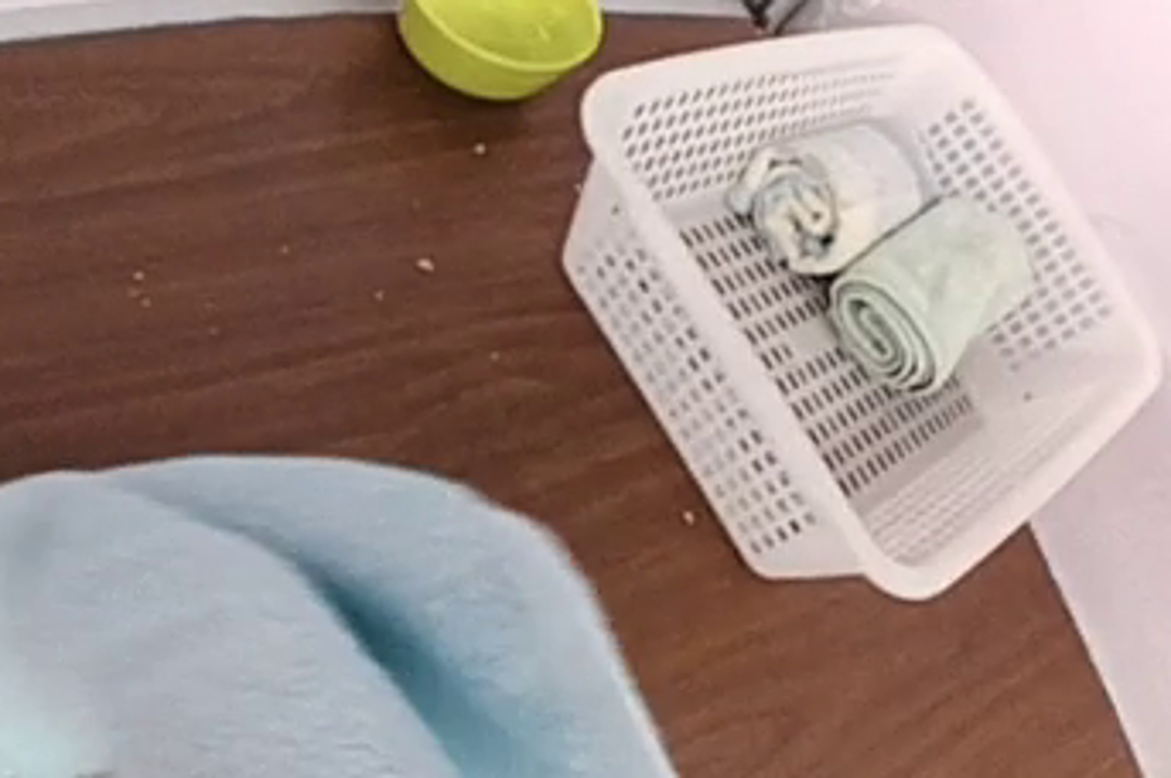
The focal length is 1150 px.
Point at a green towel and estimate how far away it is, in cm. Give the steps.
Pixel: (947, 278)
Opposite edges: (883, 242), (977, 336)
Size in the image = √((977 - 883)² + (336 - 242)²) = 133 px
Physical size ≈ 7.5 cm
Distance from the camera = focal length · physical size / size in the image = 1150 · 7.5 / 133 = 64.8 cm
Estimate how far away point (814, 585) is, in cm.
56.5
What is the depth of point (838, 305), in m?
0.628
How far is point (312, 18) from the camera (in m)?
0.551
